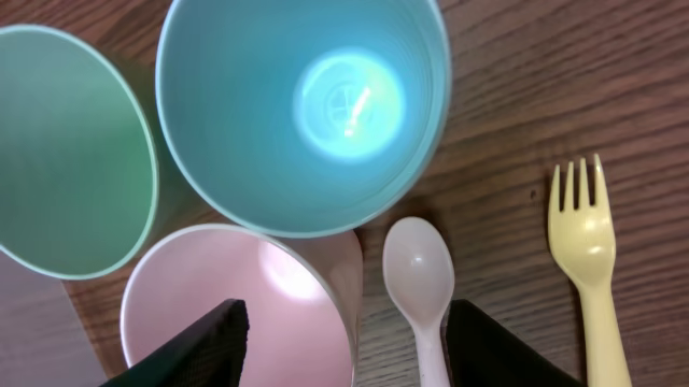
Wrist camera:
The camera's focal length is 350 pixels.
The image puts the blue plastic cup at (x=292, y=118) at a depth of 16.7 cm.
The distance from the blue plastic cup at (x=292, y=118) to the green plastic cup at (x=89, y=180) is 8.9 cm.
